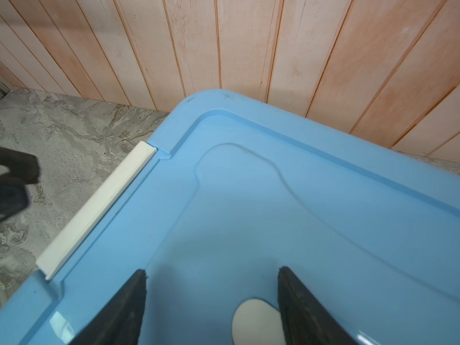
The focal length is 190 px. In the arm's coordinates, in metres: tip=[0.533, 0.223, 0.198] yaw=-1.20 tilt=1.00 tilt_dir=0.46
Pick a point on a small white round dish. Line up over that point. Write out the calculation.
Small white round dish: pixel (256, 324)
Going straight down, the gripper lands at: (210, 279)
Error right in the image ≈ 0.022 m
Error up in the image ≈ -0.018 m
Image right, in the arm's axes = (cos(yaw), sin(yaw)) = (cos(-1.20), sin(-1.20)) = (0.362, -0.932)
Image up, in the arm's axes = (-sin(yaw), cos(yaw)) = (0.932, 0.362)
Move = error right · image right + error up · image up = 0.022 · (0.362, -0.932) + (-0.018) · (0.932, 0.362) = (-0.009, -0.027) m
Goal = tip + move = (0.533, 0.223) + (-0.009, -0.027) = (0.524, 0.196) m
Length of the move = √((-0.009)² + (-0.027)²) = 0.028 m
Lined up to begin with (within 0.02 m)? 0.028 ≥ 0.02, so no
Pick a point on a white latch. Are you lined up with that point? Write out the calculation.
White latch: pixel (98, 209)
Going straight down, the gripper lands at: (210, 279)
Error right in the image ≈ -0.070 m
Error up in the image ≈ 0.037 m
Image right, in the arm's axes = (cos(yaw), sin(yaw)) = (cos(-1.20), sin(-1.20)) = (0.362, -0.932)
Image up, in the arm's axes = (-sin(yaw), cos(yaw)) = (0.932, 0.362)
Move = error right · image right + error up · image up = -0.070 · (0.362, -0.932) + 0.037 · (0.932, 0.362) = (0.009, 0.079) m
Goal = tip + move = (0.533, 0.223) + (0.009, 0.079) = (0.542, 0.302) m
Length of the move = √(0.009² + 0.079²) = 0.080 m
Lined up (within 0.02 m)? 0.080 ≥ 0.02, so no
